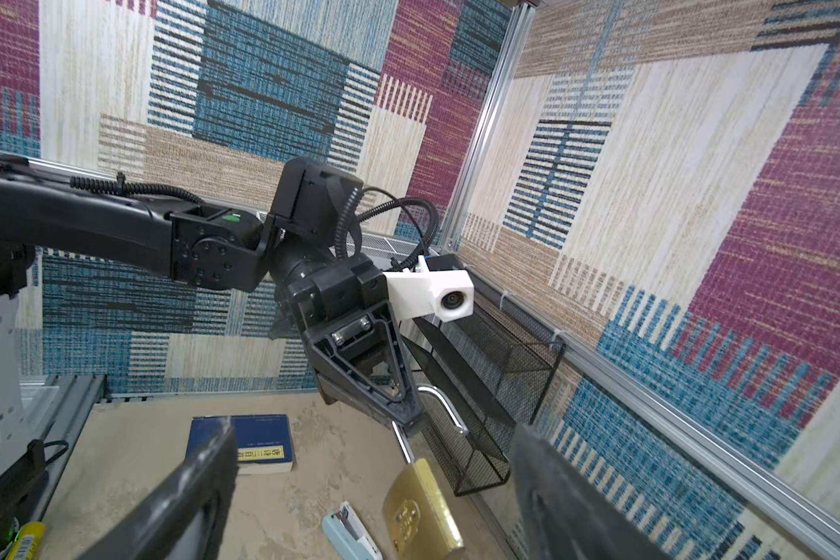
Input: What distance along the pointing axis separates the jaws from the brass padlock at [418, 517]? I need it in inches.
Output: Depth-wise, along the approach, the brass padlock at [418, 517] lies in front of the fingers by 1.1 inches.
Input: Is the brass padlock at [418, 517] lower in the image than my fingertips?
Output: Yes.
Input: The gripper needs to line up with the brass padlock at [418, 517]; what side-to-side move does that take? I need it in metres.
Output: Measured left/right from the fingertips, the brass padlock at [418, 517] sits 0.022 metres to the right.
